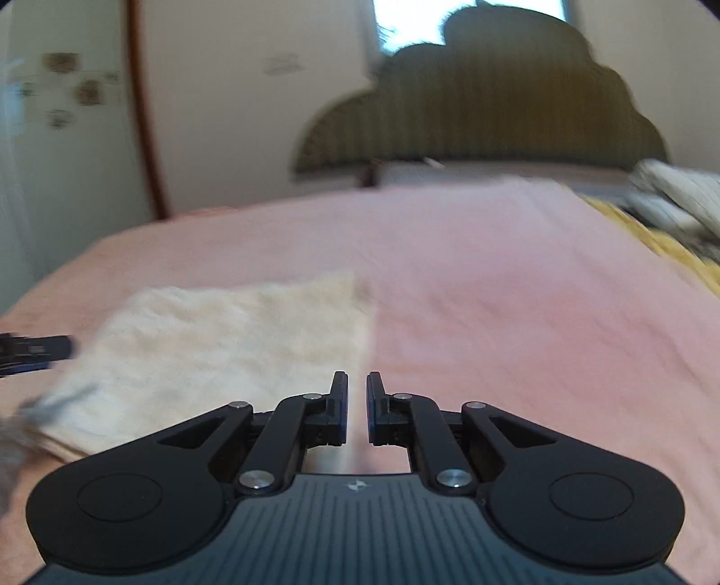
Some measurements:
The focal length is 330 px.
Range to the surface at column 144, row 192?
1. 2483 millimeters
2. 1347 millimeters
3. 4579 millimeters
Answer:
2
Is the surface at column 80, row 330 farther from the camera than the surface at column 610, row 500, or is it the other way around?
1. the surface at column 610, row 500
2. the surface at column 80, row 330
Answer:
2
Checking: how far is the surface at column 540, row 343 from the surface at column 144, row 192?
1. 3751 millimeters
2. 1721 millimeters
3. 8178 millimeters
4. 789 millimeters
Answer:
2
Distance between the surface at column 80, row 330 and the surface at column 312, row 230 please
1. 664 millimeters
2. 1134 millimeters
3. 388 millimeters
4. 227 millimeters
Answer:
3
